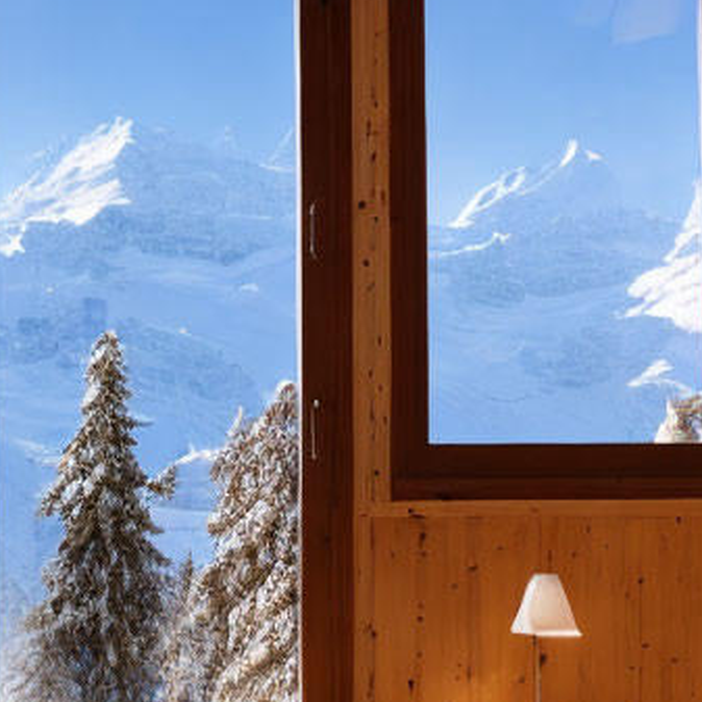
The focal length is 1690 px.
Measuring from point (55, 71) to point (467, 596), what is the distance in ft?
5.41

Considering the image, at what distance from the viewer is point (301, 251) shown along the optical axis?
13.9 feet

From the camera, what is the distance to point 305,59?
4232mm

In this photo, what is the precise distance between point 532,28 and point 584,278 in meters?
0.64

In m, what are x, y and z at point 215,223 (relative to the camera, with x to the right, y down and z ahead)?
(-0.33, -0.32, 4.23)

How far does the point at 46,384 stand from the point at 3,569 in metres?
0.46

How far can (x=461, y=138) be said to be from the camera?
4.22 meters

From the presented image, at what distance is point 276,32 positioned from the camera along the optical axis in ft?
14.0

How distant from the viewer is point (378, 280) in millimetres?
4155

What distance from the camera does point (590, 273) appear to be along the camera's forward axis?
4.21 metres

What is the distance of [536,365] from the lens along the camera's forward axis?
4193 mm

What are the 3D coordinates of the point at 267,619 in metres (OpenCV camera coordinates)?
(-0.20, 0.66, 4.26)

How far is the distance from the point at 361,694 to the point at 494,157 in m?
1.36

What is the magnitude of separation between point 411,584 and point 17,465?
1.01 metres

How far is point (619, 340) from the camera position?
4211 millimetres

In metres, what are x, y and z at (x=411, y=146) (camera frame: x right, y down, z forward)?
(0.15, -0.51, 4.19)

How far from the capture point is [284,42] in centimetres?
425

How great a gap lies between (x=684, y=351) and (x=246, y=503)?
1.16 m
